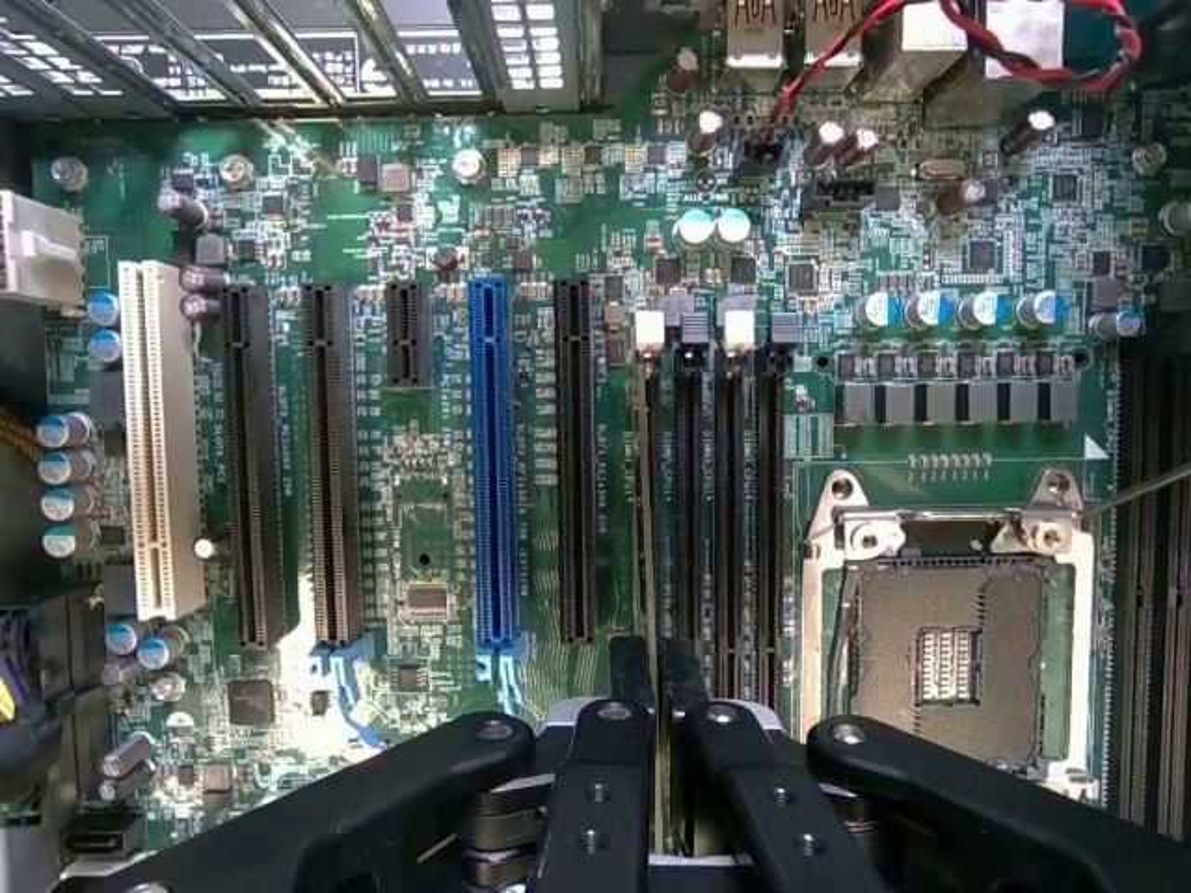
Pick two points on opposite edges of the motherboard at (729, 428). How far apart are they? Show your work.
True span ~ 27.4 cm
Endpoints: (42, 462), (1115, 409)
Span in pixels = sqrt((1115 - 42)**2 + (462 - 409)**2) = 1074 px
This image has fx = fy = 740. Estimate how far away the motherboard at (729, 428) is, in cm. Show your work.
Distance from the camera = focal length * true span / span in pixels = 740 * 27.4 / 1074 = 18.9 cm
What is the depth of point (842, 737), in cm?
9.7
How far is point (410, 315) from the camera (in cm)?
18.0
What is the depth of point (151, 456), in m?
0.176
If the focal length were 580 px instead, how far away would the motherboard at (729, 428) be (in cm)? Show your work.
Distance from the camera = focal length * true span / span in pixels = 580 * 27.4 / 1074 = 14.8 cm
